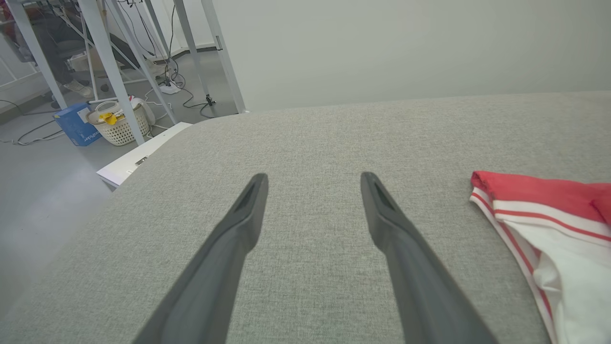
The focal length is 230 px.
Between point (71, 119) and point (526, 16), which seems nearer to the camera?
point (526, 16)

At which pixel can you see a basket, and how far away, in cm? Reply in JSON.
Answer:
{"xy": [120, 126], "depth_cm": 108.8}

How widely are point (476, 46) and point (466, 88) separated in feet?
0.293

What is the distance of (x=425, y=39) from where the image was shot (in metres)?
0.471

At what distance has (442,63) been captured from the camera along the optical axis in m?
0.494

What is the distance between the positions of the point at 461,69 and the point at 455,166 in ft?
1.284

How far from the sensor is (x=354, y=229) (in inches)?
7.43

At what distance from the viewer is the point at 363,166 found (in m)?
0.244

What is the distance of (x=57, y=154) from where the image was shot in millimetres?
1258

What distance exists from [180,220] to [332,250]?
0.508 ft

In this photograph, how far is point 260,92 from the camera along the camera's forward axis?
0.631m

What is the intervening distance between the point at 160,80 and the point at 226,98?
2.927 feet

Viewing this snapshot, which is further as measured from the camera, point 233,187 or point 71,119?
point 71,119

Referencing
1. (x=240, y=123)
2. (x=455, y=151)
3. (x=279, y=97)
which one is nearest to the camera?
(x=455, y=151)

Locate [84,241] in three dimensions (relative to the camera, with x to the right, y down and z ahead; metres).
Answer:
(-0.229, 0.081, 0.233)

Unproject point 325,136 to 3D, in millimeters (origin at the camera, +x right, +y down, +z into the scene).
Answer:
(27, -36, 302)

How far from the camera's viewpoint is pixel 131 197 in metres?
0.279

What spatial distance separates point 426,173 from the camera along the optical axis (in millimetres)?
223
